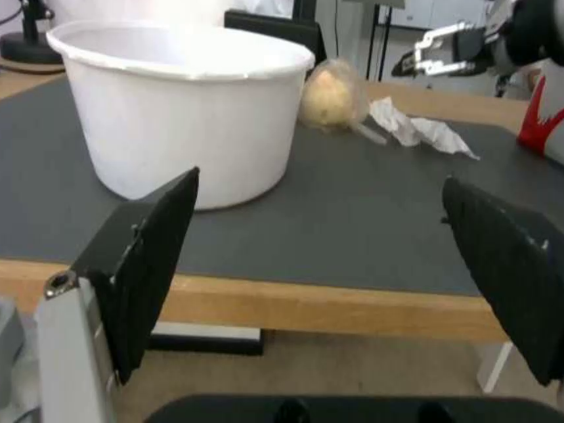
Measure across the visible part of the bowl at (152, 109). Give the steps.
Real size: about 17.3 cm
Endpoints: (73, 97), (294, 131)
Apparent size = sqrt((294 - 73)^2 + (131 - 97)^2) = 224 px
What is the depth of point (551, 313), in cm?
8.0
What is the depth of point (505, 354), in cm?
110.4
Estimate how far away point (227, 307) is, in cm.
20.7
